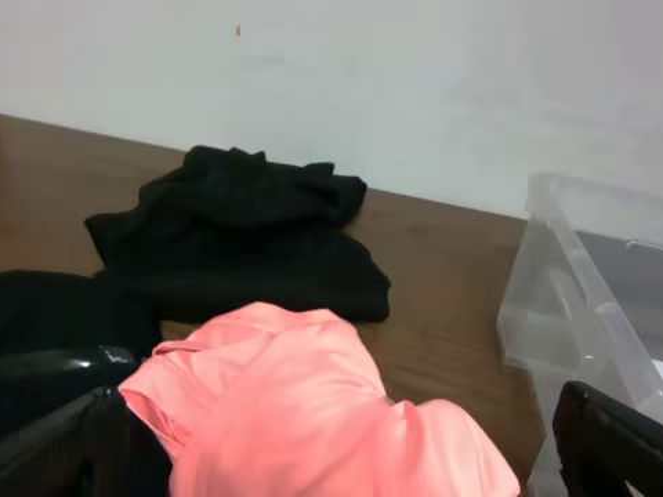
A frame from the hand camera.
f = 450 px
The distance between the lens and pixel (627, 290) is 394 mm.
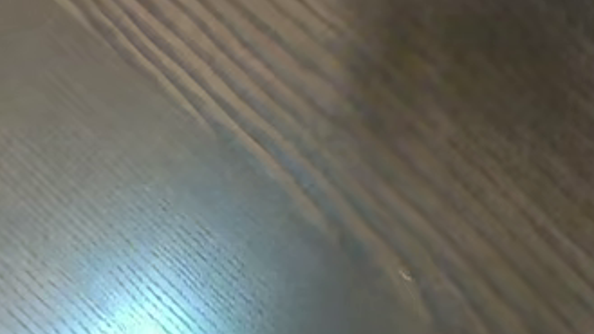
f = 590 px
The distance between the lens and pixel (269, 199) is 286 mm.
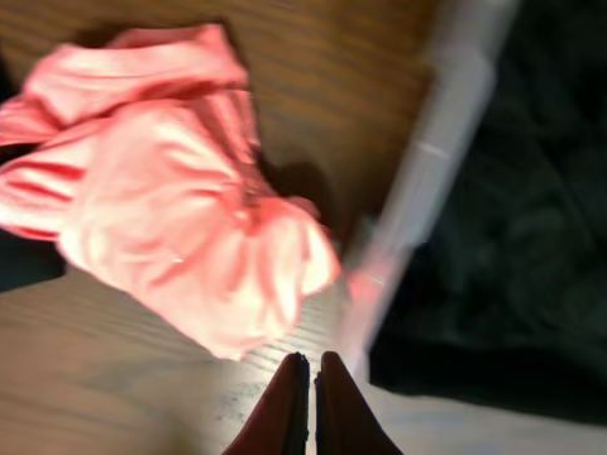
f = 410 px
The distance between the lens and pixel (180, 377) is 314 mm.
